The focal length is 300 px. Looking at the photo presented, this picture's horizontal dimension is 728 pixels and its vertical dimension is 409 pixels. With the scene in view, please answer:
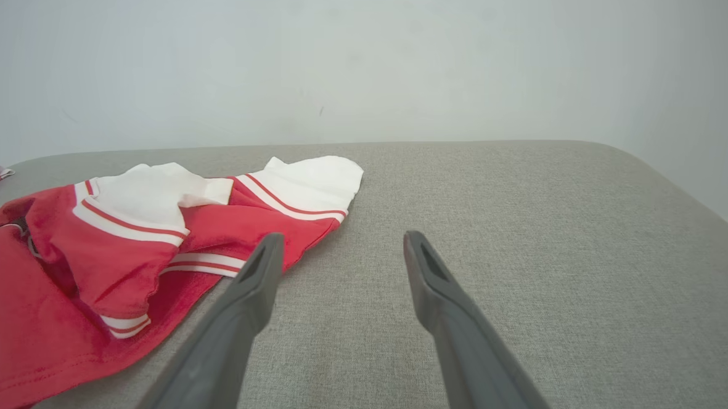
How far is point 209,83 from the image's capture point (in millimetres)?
616

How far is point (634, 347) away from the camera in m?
0.182

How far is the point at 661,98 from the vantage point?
561 millimetres

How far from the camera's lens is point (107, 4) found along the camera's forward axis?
1.821ft

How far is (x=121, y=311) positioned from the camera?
0.580 ft

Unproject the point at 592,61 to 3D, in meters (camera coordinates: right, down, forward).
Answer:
(0.397, -0.248, 0.545)

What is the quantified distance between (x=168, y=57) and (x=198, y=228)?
53.8cm

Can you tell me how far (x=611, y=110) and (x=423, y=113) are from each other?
1.142ft

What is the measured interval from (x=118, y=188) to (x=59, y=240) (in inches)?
2.52

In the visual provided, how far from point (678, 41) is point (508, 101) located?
0.928 feet

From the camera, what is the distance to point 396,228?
0.277m

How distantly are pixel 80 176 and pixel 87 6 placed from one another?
0.393m

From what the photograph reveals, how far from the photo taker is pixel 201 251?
9.19 inches

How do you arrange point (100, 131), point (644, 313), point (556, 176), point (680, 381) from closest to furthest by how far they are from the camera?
point (680, 381), point (644, 313), point (556, 176), point (100, 131)

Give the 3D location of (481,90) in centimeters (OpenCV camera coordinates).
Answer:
(21.8, -21.1, 58.5)

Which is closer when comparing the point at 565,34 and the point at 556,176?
the point at 556,176

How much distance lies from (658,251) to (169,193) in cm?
41.8

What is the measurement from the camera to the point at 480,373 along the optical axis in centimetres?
6.1

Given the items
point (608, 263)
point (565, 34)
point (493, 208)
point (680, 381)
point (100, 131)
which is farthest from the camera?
point (100, 131)

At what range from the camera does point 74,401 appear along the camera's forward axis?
0.541 feet

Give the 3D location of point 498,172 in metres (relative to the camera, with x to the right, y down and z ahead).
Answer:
(0.159, -0.038, 0.365)

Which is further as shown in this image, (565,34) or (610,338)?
(565,34)

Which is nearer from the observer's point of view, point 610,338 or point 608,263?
point 610,338
